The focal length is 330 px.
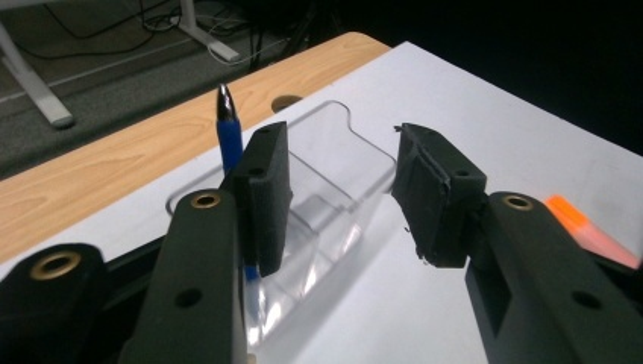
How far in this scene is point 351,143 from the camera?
0.748 ft

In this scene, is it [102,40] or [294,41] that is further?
[102,40]

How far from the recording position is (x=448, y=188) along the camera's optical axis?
0.08m

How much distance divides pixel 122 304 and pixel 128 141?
1.041 feet

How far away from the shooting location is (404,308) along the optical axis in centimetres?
23.9

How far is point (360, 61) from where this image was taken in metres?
0.51

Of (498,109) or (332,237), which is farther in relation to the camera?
(498,109)

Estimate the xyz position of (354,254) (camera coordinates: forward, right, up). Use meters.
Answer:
(0.262, 0.026, -0.057)

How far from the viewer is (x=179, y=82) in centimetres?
142.4

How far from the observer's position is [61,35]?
1.52m

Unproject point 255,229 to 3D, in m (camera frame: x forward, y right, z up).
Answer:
(0.085, -0.017, -0.012)

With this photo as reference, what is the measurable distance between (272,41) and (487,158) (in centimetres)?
166.2

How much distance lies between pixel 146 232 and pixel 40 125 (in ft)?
4.13

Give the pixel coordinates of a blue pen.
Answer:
(228, 129)

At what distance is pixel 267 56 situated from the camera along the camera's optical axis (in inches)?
65.57

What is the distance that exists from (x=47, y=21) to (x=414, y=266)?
209.4cm

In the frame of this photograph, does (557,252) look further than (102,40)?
No

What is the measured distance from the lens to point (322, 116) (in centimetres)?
21.8

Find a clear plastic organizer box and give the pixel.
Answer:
(338, 149)
